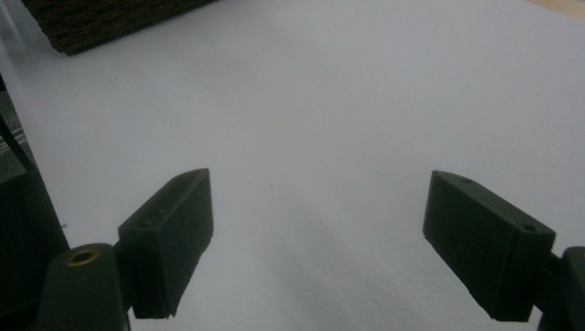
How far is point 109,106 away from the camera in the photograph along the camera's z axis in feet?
0.880

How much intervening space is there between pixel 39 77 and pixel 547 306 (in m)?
0.401

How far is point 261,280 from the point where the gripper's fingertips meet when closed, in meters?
0.093

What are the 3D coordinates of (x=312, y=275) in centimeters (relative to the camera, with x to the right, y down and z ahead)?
(1.2, 6.5, 17.8)

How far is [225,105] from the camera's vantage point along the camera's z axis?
0.866 feet

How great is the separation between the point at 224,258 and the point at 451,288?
0.442 ft

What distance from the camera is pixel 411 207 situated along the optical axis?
200mm

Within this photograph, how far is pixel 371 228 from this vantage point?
0.193 m

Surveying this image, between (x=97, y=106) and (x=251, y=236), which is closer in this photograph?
(x=251, y=236)

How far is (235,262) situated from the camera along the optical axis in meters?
0.184

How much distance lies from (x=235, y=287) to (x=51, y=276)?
0.129 m

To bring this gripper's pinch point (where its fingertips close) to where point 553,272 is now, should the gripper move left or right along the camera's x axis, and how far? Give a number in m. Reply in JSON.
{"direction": "right", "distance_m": 0.047}

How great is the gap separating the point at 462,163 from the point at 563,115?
104 mm

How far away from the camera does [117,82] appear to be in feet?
0.942

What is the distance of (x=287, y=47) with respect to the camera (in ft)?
1.016

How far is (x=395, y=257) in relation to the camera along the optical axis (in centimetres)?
18.2

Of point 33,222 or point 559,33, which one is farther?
point 559,33

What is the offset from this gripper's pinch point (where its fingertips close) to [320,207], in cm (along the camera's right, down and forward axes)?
(1.1, 2.2, 9.1)

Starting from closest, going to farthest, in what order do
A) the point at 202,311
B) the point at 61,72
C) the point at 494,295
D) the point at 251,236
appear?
1. the point at 494,295
2. the point at 202,311
3. the point at 251,236
4. the point at 61,72

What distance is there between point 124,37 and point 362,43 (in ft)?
0.852

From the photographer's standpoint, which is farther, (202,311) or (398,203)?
(398,203)

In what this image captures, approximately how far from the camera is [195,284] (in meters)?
0.177

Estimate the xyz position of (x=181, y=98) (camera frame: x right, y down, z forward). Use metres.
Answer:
(-0.100, -0.060, 0.271)

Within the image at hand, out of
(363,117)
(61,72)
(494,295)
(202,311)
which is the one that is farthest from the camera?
(61,72)

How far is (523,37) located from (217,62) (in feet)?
1.015

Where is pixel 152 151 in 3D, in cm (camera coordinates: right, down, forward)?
(-11.0, -1.1, 23.6)

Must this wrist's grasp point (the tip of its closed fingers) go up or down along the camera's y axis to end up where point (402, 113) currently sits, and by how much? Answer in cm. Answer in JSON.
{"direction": "up", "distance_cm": 5.0}
